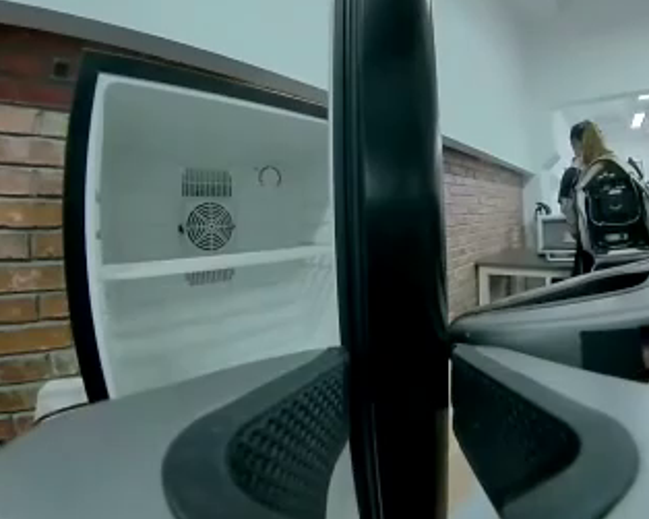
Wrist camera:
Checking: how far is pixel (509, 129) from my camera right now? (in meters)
1.88 meters.
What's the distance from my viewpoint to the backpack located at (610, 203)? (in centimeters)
93 centimeters.
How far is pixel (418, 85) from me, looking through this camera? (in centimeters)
9 centimeters.
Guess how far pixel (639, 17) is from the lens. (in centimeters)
127 centimeters.
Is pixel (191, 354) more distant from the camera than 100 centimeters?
No.
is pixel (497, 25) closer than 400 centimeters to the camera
Yes.
